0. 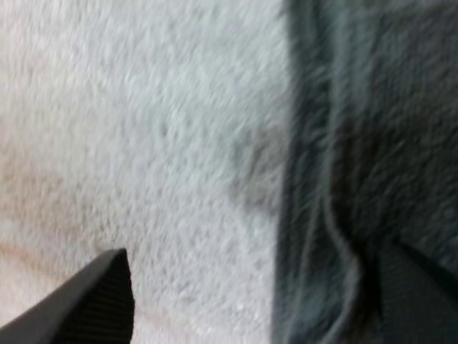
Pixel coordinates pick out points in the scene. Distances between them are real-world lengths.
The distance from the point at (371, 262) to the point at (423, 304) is 4.3cm.
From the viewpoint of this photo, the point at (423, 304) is 10.6cm away.
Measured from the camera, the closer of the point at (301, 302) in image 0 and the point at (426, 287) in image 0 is the point at (426, 287) in image 0.
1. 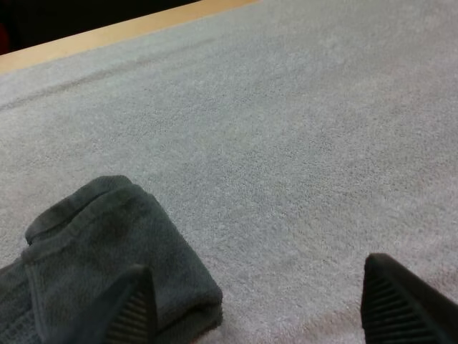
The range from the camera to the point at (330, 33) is 50.2cm.
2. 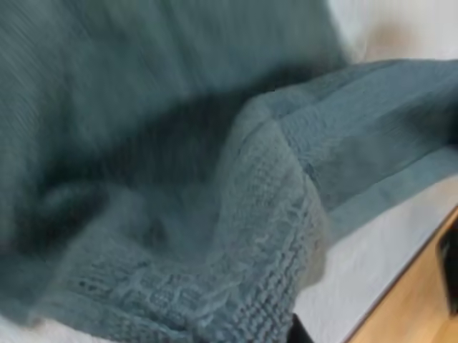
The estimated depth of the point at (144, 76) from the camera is 13.8cm.
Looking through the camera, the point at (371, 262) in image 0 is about 14.9cm away.
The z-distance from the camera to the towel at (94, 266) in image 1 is 30.4cm.
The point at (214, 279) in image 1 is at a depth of 30.8cm.
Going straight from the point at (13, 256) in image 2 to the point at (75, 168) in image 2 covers 2.8cm.
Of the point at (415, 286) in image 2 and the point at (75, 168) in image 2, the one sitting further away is the point at (415, 286) in image 2.
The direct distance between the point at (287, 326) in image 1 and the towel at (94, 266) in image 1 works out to 13.8cm.
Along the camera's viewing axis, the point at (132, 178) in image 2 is 13.8cm out.
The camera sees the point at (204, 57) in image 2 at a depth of 15.2cm.
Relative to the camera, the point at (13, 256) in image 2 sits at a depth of 11.4cm.
